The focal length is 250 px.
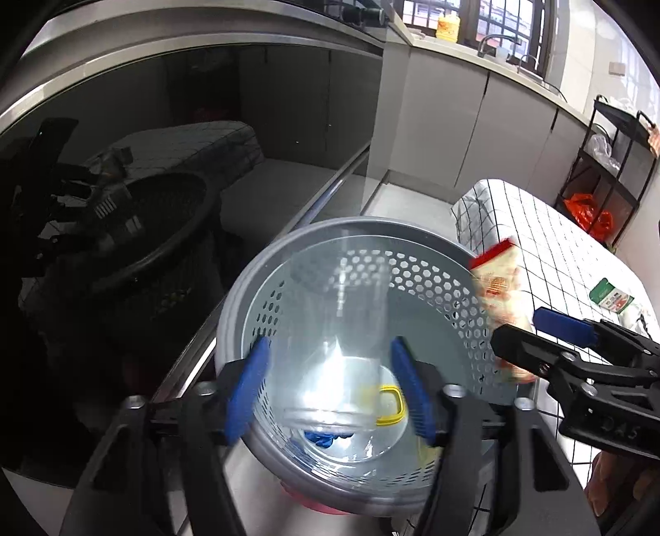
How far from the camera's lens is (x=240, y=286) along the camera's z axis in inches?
7.29

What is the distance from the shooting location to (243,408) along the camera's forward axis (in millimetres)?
73

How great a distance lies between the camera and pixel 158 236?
0.161 m

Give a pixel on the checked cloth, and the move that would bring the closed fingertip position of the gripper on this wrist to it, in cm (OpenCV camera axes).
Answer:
[536, 230], offset (36.8, -11.5, 20.6)

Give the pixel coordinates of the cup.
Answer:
(342, 330)

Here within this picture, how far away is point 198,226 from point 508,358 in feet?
0.815

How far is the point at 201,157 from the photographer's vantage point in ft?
0.557

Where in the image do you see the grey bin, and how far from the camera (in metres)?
[247, 297], 0.187 metres

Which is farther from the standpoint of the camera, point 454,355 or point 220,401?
point 454,355

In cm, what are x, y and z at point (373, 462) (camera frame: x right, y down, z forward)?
(6.3, 27.4, 29.4)

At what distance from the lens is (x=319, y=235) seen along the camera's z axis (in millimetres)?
246

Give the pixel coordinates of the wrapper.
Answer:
(499, 297)

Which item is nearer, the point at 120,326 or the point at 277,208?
the point at 120,326

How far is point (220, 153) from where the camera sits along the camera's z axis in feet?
0.614

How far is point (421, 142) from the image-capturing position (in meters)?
1.030

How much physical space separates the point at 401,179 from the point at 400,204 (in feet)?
0.587

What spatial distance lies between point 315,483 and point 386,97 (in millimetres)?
877

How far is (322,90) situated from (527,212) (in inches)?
16.90

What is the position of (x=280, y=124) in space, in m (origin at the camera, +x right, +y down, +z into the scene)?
(-0.057, -0.173, 0.248)

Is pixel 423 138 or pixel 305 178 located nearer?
pixel 305 178

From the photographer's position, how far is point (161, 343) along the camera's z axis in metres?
0.192
